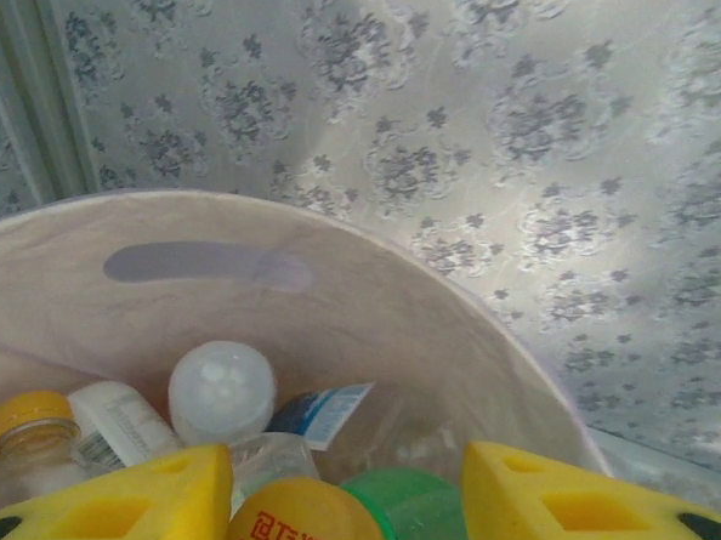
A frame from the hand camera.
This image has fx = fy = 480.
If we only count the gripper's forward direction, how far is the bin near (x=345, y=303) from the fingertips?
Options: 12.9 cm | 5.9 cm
12.9 cm
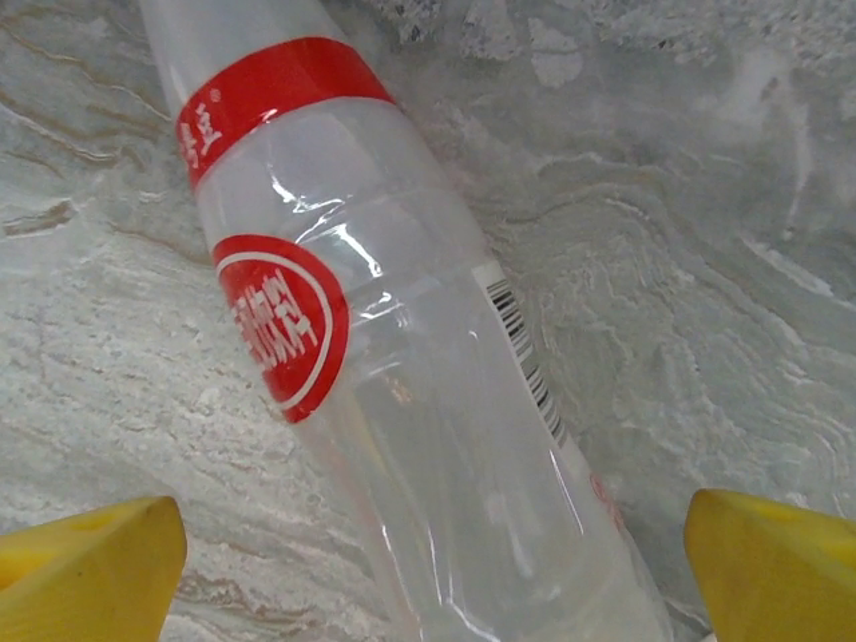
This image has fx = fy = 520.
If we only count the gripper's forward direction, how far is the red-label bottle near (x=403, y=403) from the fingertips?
0.8 cm
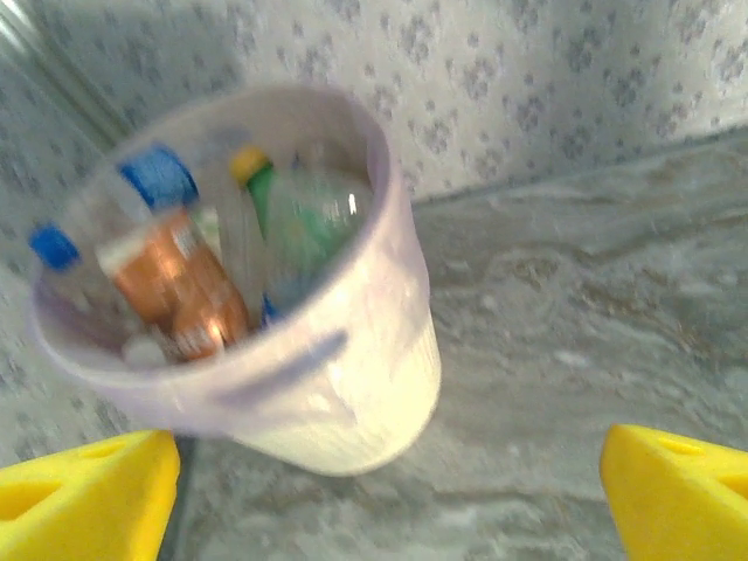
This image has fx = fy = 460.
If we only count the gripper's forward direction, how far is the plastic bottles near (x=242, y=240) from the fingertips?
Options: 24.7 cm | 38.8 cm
24.7 cm
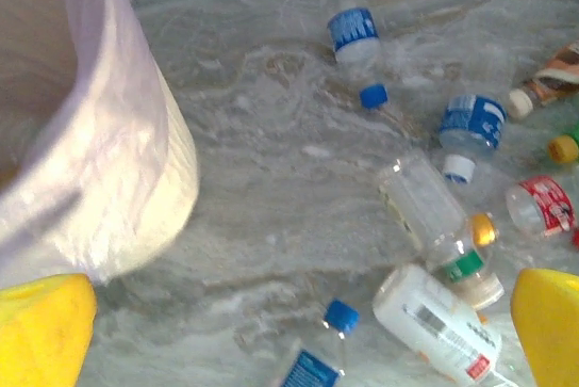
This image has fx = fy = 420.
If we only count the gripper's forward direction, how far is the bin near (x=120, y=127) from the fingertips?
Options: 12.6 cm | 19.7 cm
12.6 cm
